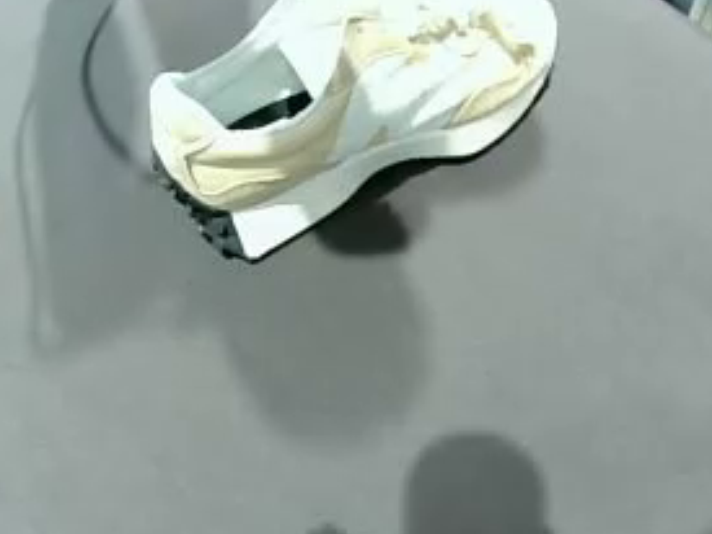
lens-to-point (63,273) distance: 35.8 cm
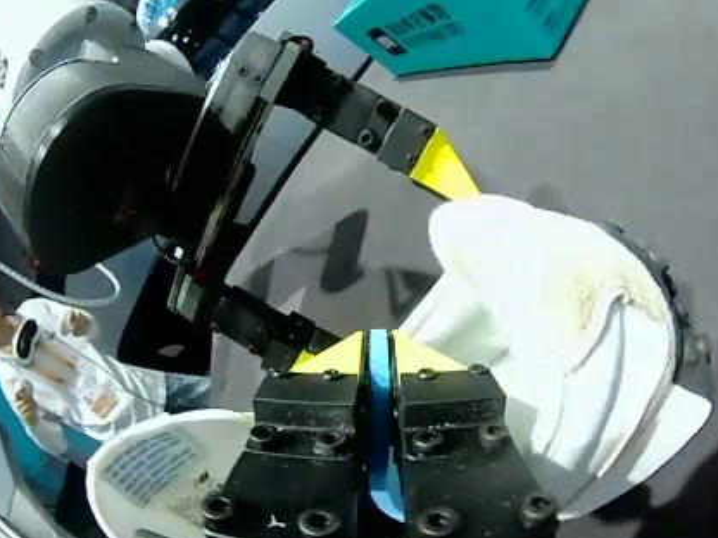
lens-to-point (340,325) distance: 33.7 cm
